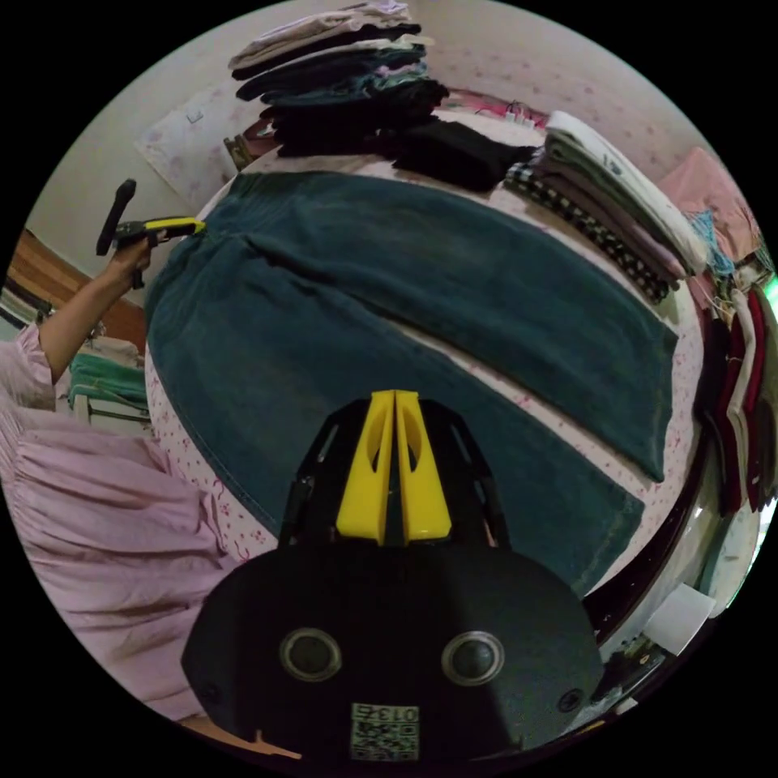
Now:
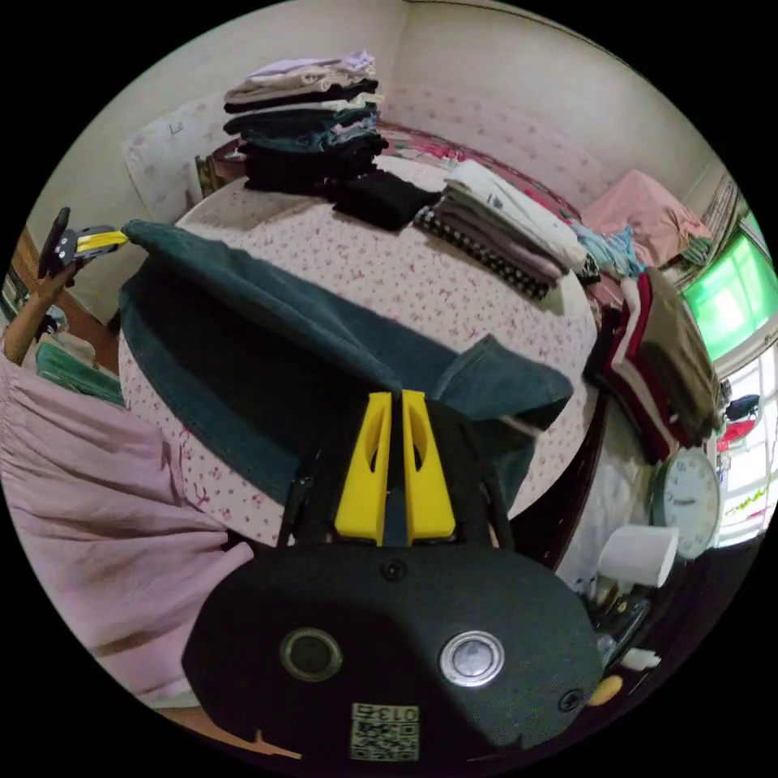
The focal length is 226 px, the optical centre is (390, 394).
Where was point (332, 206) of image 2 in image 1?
[392, 163]
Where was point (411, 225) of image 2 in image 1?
[501, 186]
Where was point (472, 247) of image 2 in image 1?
[584, 222]
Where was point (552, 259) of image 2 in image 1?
[676, 253]
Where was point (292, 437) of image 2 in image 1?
hidden
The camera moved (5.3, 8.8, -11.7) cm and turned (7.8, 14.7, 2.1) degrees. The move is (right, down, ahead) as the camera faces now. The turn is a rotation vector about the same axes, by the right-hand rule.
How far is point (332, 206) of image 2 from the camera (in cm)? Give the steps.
Same point in image 1: (392, 163)
Lens distortion: too large to triangulate
Depth ≈ 48.8 cm
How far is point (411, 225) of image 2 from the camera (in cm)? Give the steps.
Same point in image 1: (501, 186)
Lens distortion: too large to triangulate
Depth ≈ 49.7 cm
